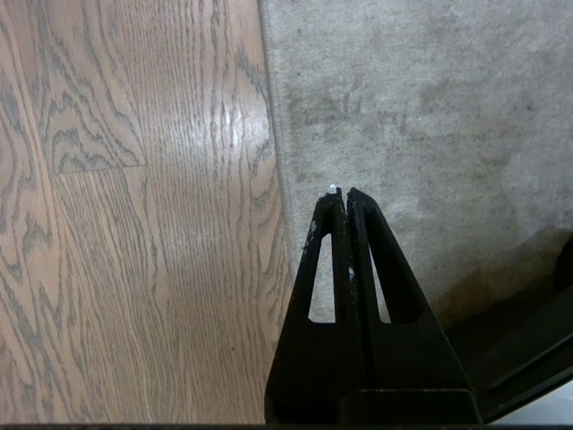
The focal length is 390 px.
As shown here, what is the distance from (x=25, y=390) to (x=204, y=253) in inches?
13.77

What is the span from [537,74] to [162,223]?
0.48 m

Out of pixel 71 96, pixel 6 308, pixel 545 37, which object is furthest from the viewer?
pixel 6 308

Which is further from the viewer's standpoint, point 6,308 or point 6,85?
point 6,308

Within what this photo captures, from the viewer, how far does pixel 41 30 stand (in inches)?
18.38

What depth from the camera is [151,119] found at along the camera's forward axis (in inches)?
18.86

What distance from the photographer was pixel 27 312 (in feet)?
1.86

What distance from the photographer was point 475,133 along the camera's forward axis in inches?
17.70

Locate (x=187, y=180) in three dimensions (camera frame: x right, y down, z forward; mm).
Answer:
(-120, -43, 492)

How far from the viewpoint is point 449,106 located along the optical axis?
1.460 feet

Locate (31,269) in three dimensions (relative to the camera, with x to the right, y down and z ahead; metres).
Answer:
(-0.340, 0.073, 0.549)

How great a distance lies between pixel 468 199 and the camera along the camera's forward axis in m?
0.47

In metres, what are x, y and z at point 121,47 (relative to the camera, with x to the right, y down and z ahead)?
(-0.186, -0.190, 0.463)

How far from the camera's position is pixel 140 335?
55.4 cm

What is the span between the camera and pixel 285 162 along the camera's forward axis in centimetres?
47.4

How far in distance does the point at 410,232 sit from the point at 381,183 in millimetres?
72

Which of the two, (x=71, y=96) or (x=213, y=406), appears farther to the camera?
(x=213, y=406)

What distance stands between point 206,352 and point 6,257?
0.965 feet

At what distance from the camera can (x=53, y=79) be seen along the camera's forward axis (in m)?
0.48

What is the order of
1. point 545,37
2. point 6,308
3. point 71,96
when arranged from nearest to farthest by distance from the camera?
point 545,37, point 71,96, point 6,308

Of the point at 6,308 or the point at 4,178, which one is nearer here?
the point at 4,178

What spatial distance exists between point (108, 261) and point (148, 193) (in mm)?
110

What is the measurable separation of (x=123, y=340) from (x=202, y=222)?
0.691 feet
